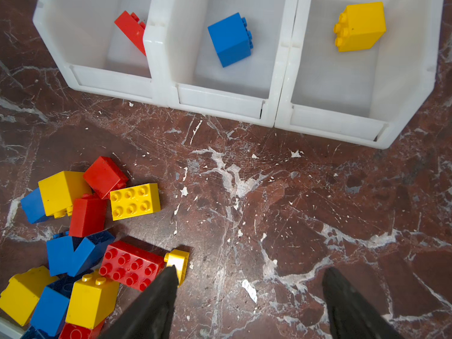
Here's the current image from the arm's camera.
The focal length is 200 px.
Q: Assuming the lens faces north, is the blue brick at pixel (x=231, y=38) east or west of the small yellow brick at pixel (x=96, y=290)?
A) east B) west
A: A)
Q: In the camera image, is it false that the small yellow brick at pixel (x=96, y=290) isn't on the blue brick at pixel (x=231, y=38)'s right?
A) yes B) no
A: B)
